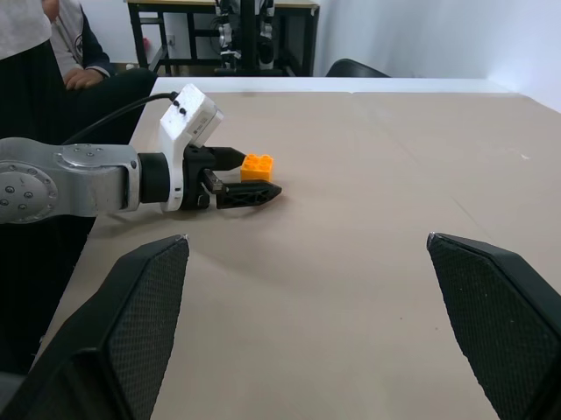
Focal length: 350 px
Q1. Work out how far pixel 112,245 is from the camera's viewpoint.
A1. about 30 cm

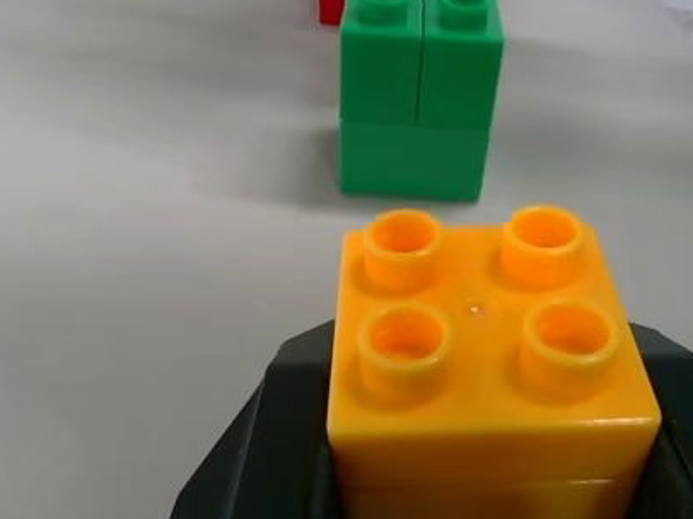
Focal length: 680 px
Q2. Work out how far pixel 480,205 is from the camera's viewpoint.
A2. about 15 cm

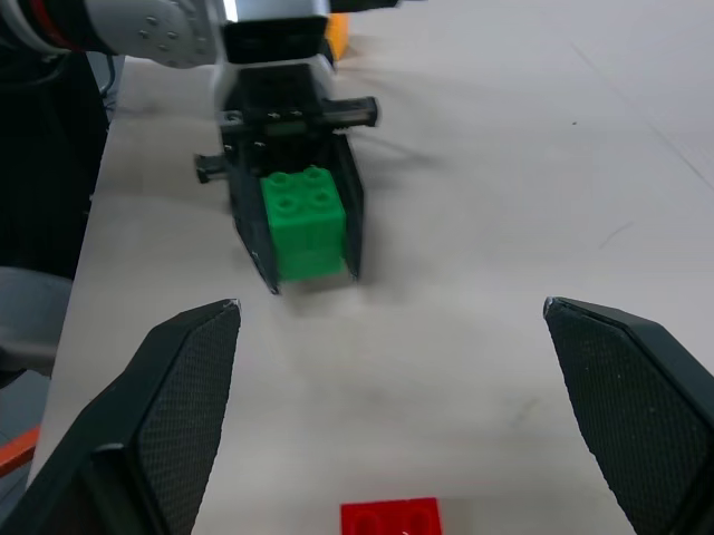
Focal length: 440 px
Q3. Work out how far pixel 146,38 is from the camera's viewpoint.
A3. about 24 cm

